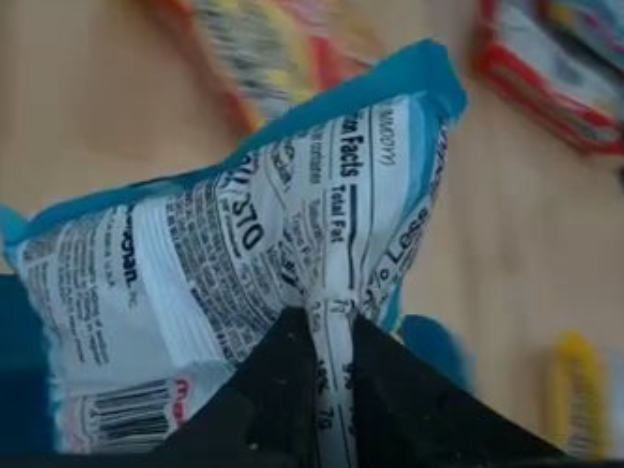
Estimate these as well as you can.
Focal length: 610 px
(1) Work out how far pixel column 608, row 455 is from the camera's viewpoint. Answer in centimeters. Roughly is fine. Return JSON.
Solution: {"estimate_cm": 31}
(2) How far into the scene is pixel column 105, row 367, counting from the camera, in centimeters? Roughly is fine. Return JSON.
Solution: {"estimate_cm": 12}
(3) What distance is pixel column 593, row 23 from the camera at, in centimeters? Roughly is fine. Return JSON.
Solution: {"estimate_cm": 45}
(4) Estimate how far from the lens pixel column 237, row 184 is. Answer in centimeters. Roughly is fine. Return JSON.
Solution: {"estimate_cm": 12}
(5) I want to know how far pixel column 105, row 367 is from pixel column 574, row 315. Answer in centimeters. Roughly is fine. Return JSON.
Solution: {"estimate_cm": 34}
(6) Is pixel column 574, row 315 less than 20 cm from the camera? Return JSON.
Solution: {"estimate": false}
